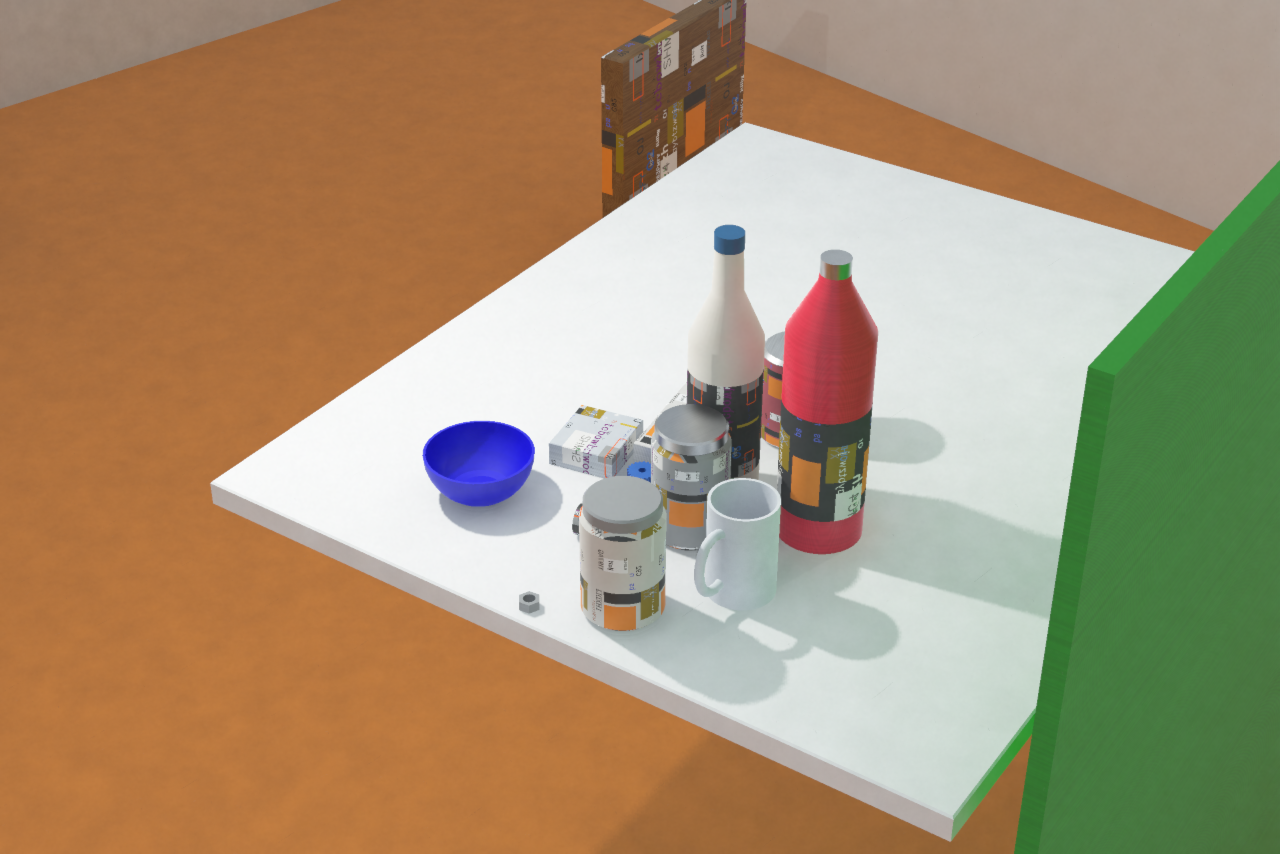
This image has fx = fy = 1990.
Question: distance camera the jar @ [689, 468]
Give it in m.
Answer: 1.91

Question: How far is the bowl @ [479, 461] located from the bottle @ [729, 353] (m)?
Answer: 0.32

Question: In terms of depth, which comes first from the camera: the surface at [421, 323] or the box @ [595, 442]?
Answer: box @ [595, 442]

